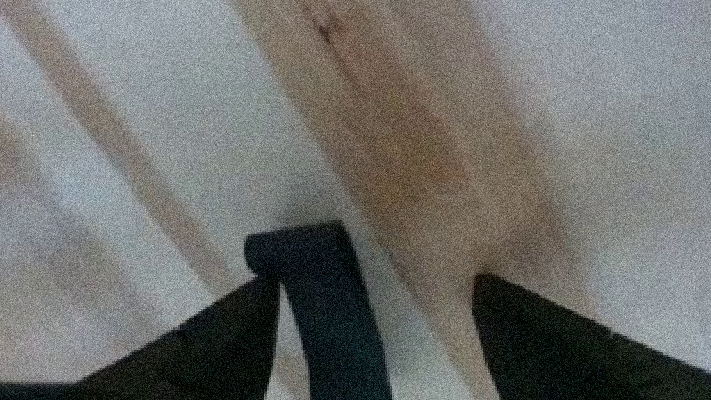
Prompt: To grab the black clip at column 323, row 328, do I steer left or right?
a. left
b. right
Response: a

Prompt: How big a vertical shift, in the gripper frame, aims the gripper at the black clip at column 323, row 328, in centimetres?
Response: down by 0.5cm

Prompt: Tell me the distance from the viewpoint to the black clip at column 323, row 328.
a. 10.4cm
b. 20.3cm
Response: a

